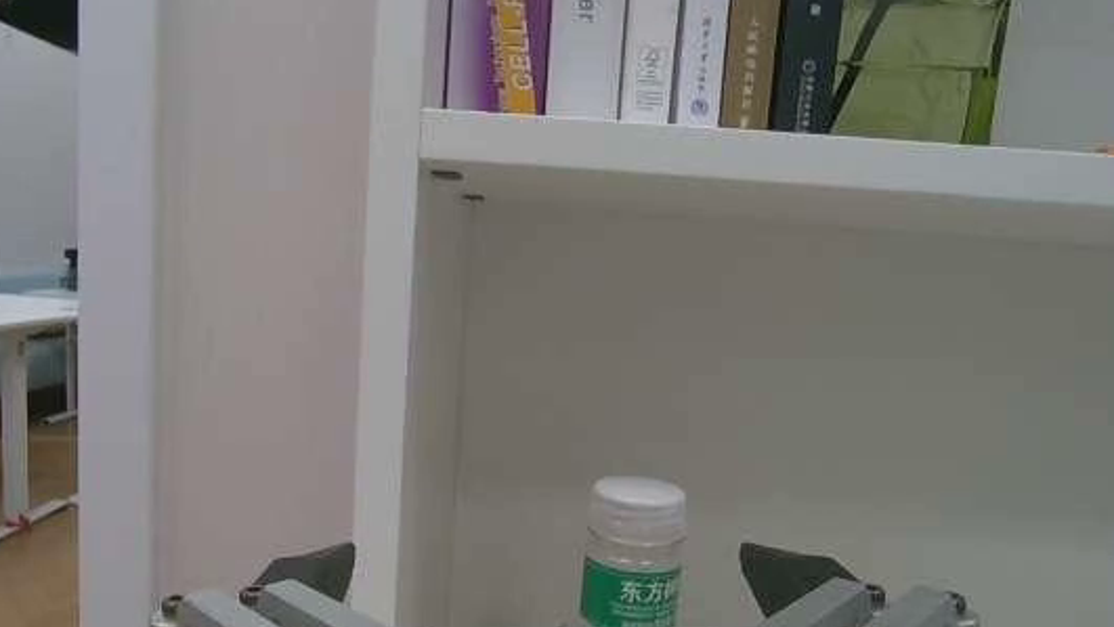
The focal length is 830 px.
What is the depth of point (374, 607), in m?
0.315
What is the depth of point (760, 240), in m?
0.528
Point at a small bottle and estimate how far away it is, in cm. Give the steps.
Location: (636, 521)
Endpoints: (587, 549), (681, 560)
Size in the image = √((681 − 587)² + (560 − 549)²) = 95 px
Real size ≈ 3.8 cm
Distance = focal length × real size / size in the image = 830 × 3.8 / 95 = 33.2 cm
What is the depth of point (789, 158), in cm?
28.8
